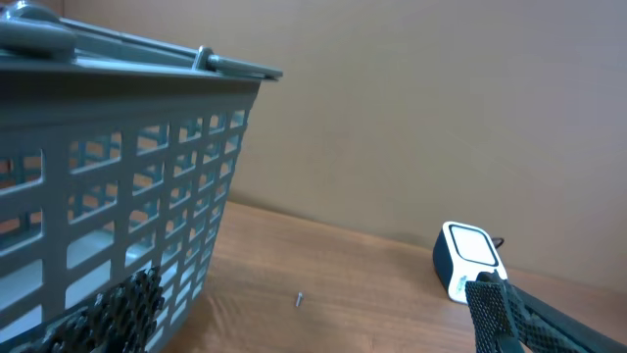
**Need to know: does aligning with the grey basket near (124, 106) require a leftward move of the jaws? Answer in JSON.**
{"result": true}

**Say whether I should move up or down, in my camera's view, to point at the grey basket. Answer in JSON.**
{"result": "up"}

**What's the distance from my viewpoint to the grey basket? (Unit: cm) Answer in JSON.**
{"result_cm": 11.8}

